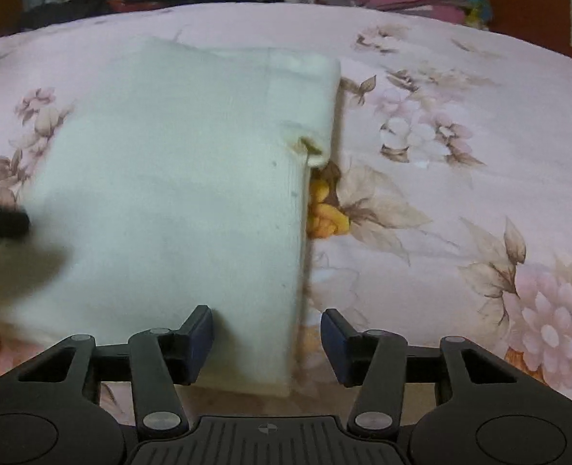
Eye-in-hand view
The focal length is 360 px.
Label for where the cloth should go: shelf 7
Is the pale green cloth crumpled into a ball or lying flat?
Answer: It is lying mostly flat.
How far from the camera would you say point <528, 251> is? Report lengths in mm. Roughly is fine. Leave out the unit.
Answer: 207
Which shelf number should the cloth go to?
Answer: Shelf 7
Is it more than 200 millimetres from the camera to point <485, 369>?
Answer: No
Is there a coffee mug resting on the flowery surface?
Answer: No, there is no coffee mug on it.
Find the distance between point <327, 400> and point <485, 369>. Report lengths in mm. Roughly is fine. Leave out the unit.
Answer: 90
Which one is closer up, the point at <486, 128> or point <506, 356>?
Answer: point <506, 356>
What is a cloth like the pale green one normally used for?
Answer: Wiping or drying things
